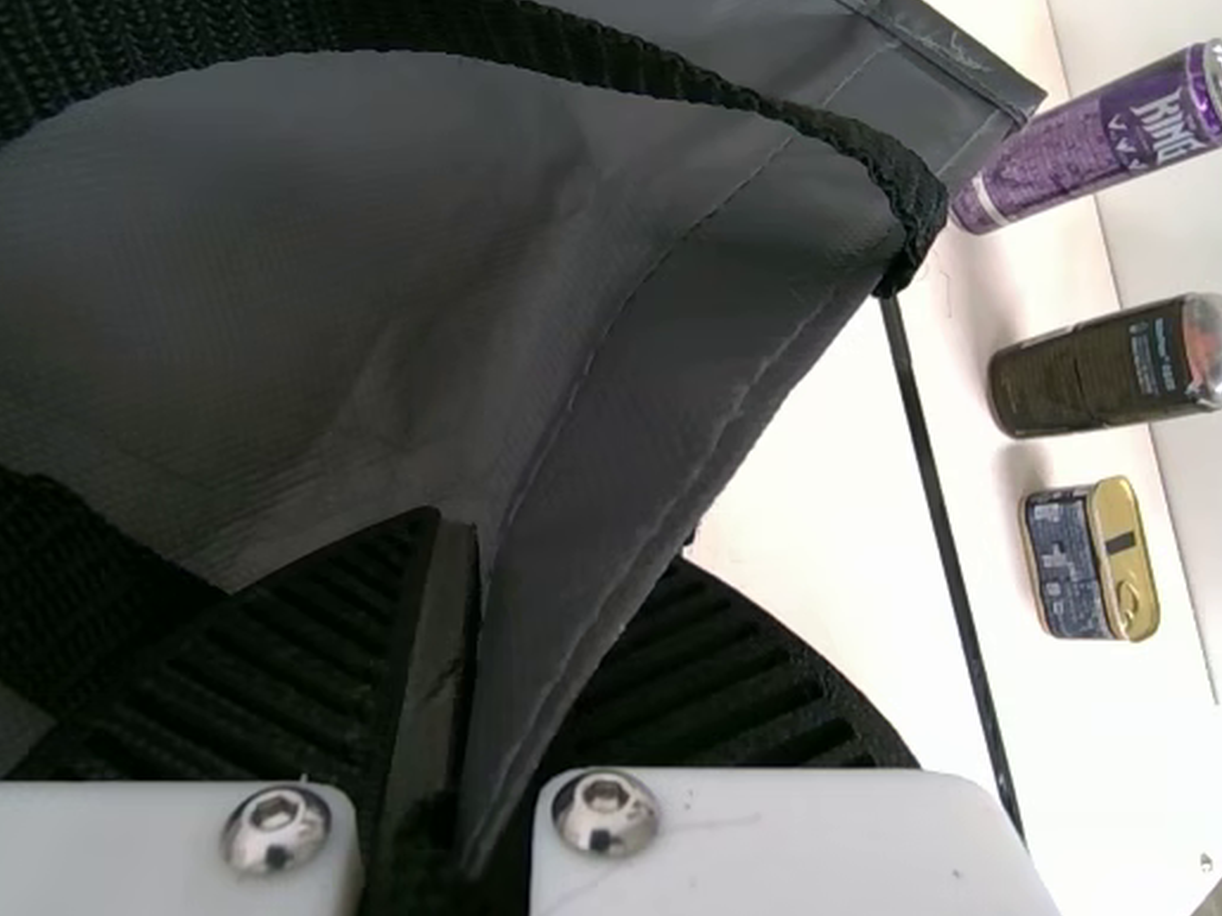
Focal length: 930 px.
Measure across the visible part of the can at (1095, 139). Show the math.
True size ≈ 5.1 cm
Edges: (1079, 98), (1112, 182)
Size in pixels = √((1112 - 1079)² + (182 - 98)²) = 90 px
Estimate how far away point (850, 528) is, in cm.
48.2
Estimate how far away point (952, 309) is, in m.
0.57
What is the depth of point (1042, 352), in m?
0.56
